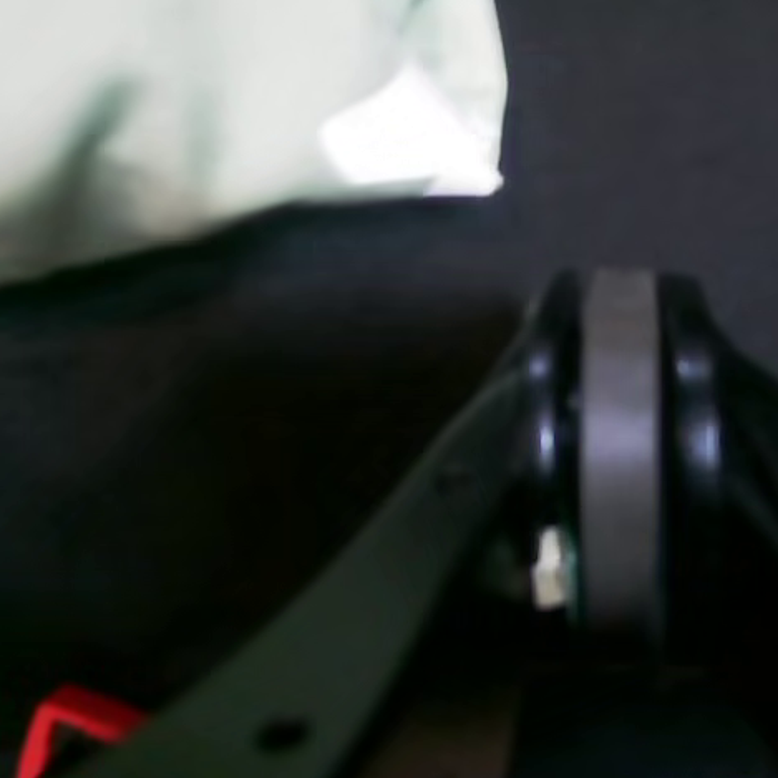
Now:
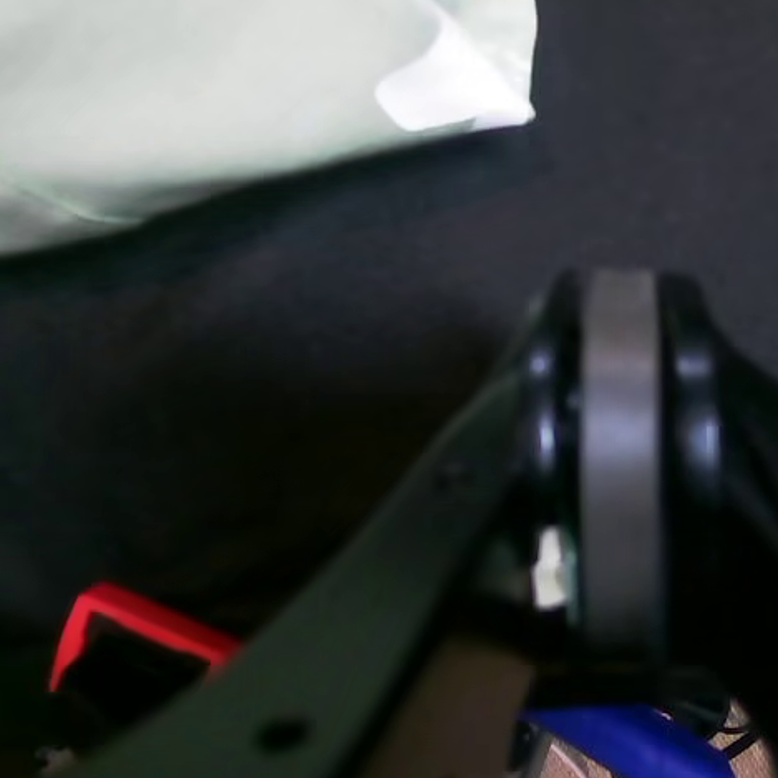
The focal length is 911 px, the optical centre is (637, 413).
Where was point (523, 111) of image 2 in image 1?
[489, 180]
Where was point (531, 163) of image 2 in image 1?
[504, 228]
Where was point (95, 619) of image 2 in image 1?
[58, 729]
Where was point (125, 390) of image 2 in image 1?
[80, 483]
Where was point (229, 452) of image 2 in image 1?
[196, 545]
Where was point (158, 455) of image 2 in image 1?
[119, 550]
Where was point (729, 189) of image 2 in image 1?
[728, 253]
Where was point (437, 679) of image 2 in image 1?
on the gripper
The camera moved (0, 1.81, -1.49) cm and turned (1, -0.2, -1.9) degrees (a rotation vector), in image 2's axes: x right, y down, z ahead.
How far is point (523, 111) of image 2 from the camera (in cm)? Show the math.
In image 1: (489, 180)
Lens distortion: small
With the camera's turn undone = (489, 180) rotated by (-1, 0.2, 1.9) degrees = (500, 192)
Shift in y = 192 - 111 = 81 px
Pixels from centre = 192 - 413 = -221 px
Depth = (focal length * move down - pixels from centre * move ahead) / shift = (911 * 1.81 - (-221) * (-1.49)) / 81 = (1648.91 - 329.29) / 81 = 1319.62 / 81 = 16.3 cm
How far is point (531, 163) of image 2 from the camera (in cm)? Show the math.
In image 1: (504, 228)
Lens distortion: small
With the camera's turn undone = (504, 228) rotated by (-1, 0.2, 1.9) degrees = (514, 240)
Shift in y = 240 - 163 = 77 px
Pixels from centre = 240 - 413 = -173 px
Depth = (focal length * move down - pixels from centre * move ahead) / shift = (911 * 1.81 - (-173) * (-1.49)) / 77 = (1648.91 - 257.77) / 77 = 1391.14 / 77 = 18.1 cm
